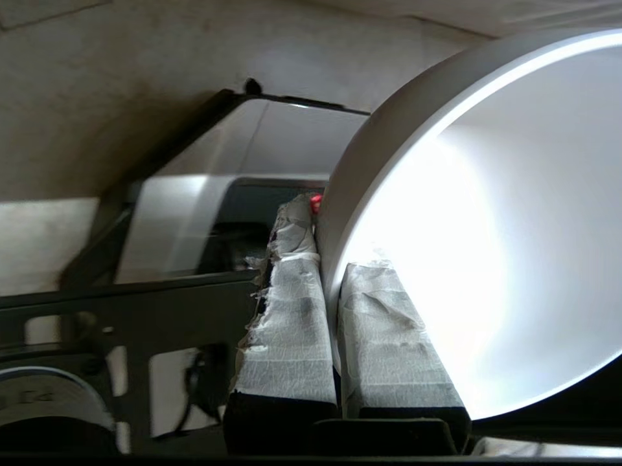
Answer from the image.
Query: Estimate the real-world distance between the spot at 207,155 and the spot at 410,36. (in cm) Leave out the unit.
Result: 61.9
Query: How far is the spot at 89,101 from me, looking through this camera in cm? Leave out the unit.
Result: 58.4
Query: What depth does the camera see the spot at 358,70 at in cm? Leave out the unit.
Result: 83.2
Query: Please tell me the depth of the spot at 410,36 as seen from the camera. (in cm) Leave out the unit.
Result: 87.7
Query: Along the viewing direction, how far away is the spot at 245,48 in cm? Leave out the unit.
Result: 69.2
Query: Between the spot at 129,88 and the spot at 379,33, which is further from where the shot was taken?
Result: spot at 379,33
Query: Depth to the spot at 207,155, please. (in cm) Leave out the unit.
Result: 45.4
